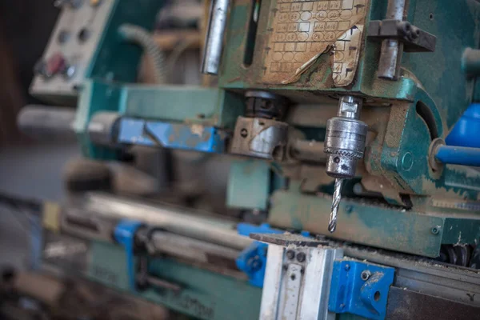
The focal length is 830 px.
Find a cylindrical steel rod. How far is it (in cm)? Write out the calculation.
Pixel: (169, 220)
Edge pixels: (86, 199), (252, 241)
Span in the image = √((252 - 86)² + (241 - 199)²) = 171 px
True span ≈ 23.2 cm
Distance from the camera = focal length · true span / span in the image = 830 · 23.2 / 171 = 112.6 cm
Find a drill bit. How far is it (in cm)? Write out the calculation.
Pixel: (335, 206)
Edge pixels: (331, 232), (339, 179)
Span in the image = √((339 - 331)² + (232 - 179)²) = 54 px
True span ≈ 5.4 cm
Distance from the camera = focal length · true span / span in the image = 830 · 5.4 / 54 = 83.0 cm
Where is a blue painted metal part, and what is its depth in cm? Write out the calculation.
Pixel: (170, 135)
Edge pixels: (119, 130), (224, 141)
Span in the image = √((224 - 119)² + (141 - 130)²) = 106 px
True span ≈ 12.9 cm
Distance from the camera = focal length · true span / span in the image = 830 · 12.9 / 106 = 101.0 cm
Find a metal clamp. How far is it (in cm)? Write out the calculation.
Pixel: (402, 34)
Edge pixels: (369, 25), (435, 44)
Span in the image = √((435 - 369)² + (44 - 25)²) = 69 px
True span ≈ 6.6 cm
Distance from the camera = focal length · true span / span in the image = 830 · 6.6 / 69 = 79.4 cm
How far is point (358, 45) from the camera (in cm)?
81.4
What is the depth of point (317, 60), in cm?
84.6
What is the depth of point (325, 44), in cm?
83.8
